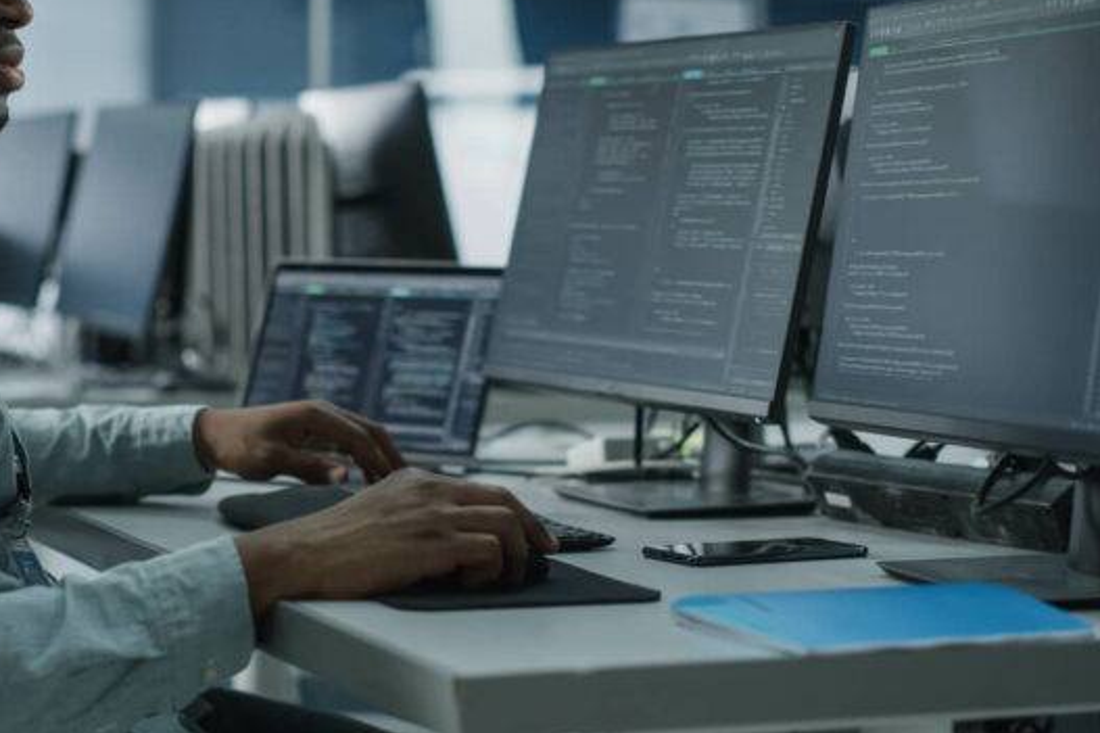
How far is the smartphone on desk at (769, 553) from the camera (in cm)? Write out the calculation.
Endpoints: (644, 557), (864, 546)
Physical size ≈ 17.9 cm
Size in pixels = √((864 − 644)² + (557 − 546)²) = 220 px
Focal length ≈ 1850 px
Distance from the camera = focal length × physical size ÷ size in pixels = 1850 × 17.9 ÷ 220 = 150.5 cm
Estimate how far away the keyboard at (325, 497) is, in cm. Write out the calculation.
Endpoints: (218, 509), (613, 537)
Physical size ≈ 37.0 cm
Size in pixels = √((613 − 218)² + (537 − 509)²) = 396 px
Distance from the camera = focal length × physical size ÷ size in pixels = 1850 × 37.0 ÷ 396 = 172.9 cm
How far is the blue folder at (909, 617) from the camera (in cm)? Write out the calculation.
Endpoints: (709, 628), (1069, 612)
Physical size ≈ 23.2 cm
Size in pixels = √((1069 − 709)² + (628 − 612)²) = 360 px
Distance from the camera = focal length × physical size ÷ size in pixels = 1850 × 23.2 ÷ 360 = 119.2 cm
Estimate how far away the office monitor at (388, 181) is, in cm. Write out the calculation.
Endpoints: (360, 85), (395, 259)
Physical size ≈ 28.4 cm
Size in pixels = √((395 − 360)² + (259 − 85)²) = 177 px
Distance from the camera = focal length × physical size ÷ size in pixels = 1850 × 28.4 ÷ 177 = 296.8 cm
